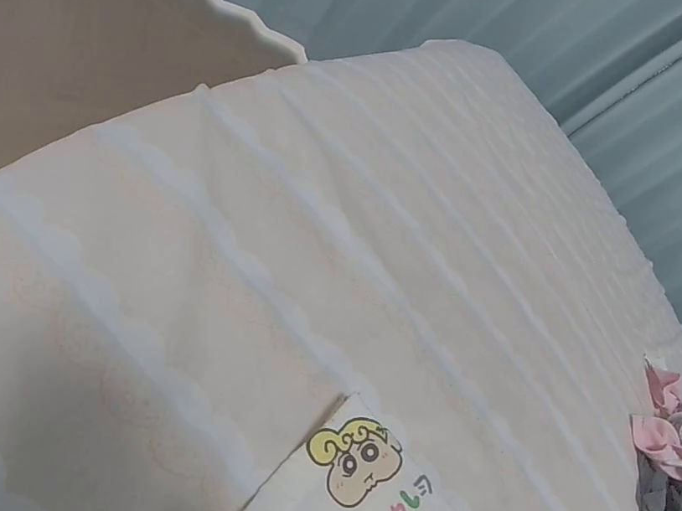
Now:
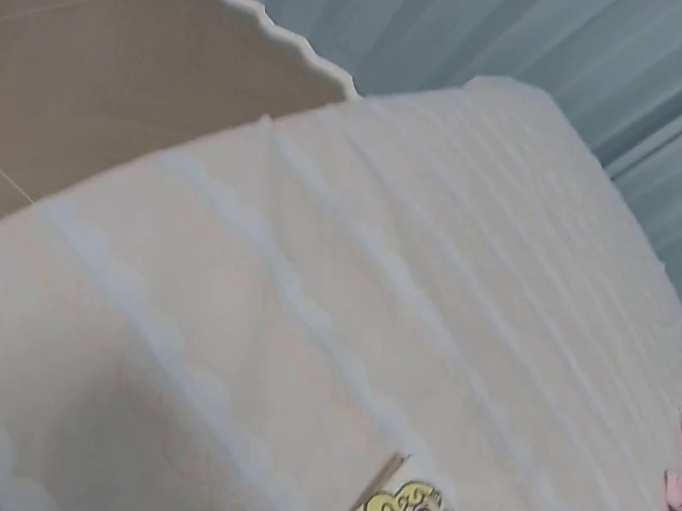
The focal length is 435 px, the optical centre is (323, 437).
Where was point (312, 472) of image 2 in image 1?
[252, 413]
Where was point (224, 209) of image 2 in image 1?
[157, 171]
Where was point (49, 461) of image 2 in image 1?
out of view
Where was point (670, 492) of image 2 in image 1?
[636, 435]
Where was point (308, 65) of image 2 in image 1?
[259, 39]
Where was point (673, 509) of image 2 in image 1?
[640, 451]
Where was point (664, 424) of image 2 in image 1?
[628, 370]
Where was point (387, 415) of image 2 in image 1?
[329, 358]
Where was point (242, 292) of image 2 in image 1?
[176, 247]
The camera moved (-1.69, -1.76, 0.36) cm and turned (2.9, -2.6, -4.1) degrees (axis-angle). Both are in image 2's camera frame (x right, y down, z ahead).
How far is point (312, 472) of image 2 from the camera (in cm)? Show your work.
Same point in image 1: (252, 413)
Lens distortion: small
Corrected for the turn = (252, 413) rotated by (-2.9, 2.6, 4.1) degrees = (273, 431)
Parallax in y = 431 - 472 = -41 px
Pixels from centre = 431 - 437 = -6 px
Depth = (focal length * move down - pixels from centre * move ahead) / parallax = (435 * (-1.76) - (-6) * 0.36) / (-41) = (-765.6 - (-2.16)) / (-41) = -763.44 / (-41) = 18.6 cm
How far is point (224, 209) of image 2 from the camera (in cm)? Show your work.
Same point in image 1: (157, 171)
Lens distortion: too large to triangulate
Estimated depth: about 20.4 cm
